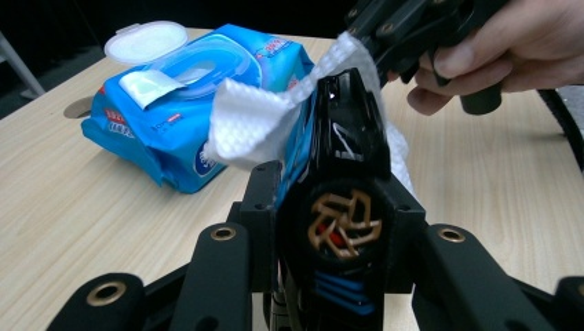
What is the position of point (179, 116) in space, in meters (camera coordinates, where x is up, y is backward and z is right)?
(0.039, -0.237, -0.089)

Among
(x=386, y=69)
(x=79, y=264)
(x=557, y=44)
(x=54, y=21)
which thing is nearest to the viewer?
(x=386, y=69)

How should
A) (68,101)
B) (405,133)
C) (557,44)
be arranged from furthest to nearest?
(68,101)
(405,133)
(557,44)

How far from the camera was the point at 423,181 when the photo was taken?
0.249 m

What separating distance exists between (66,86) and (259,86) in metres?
0.310

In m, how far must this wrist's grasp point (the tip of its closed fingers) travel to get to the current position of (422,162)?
0.183

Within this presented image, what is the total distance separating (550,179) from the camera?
0.240 meters

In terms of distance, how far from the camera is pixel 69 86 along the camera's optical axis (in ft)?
1.328

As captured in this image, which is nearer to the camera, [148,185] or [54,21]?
[148,185]

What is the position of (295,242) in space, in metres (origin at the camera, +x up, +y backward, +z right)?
(-0.020, -0.078, 0.001)

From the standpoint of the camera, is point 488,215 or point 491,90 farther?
point 488,215

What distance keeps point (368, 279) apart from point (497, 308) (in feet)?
0.106

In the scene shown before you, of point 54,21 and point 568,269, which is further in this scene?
point 54,21

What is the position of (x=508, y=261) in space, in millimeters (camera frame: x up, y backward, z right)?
(-63, -196, 144)

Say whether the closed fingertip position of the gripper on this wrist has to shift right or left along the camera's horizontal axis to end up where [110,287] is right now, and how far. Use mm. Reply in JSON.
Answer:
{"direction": "left", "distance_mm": 44}

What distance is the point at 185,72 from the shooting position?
0.918 ft

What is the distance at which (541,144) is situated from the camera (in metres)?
0.268

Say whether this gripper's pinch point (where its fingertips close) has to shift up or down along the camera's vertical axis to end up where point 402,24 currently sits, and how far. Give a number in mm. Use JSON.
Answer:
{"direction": "up", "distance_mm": 67}

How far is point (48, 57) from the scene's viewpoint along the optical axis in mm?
2015

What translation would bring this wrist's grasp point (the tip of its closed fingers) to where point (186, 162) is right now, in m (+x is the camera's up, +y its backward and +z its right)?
(0.010, -0.115, -0.090)

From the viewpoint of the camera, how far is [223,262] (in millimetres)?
60

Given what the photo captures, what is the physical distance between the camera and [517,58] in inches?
6.82

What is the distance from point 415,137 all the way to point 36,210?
1.132 ft

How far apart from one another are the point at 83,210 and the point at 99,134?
0.066 metres

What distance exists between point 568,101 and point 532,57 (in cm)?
17.8

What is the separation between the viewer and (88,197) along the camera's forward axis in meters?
0.260

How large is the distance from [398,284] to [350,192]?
0.026m
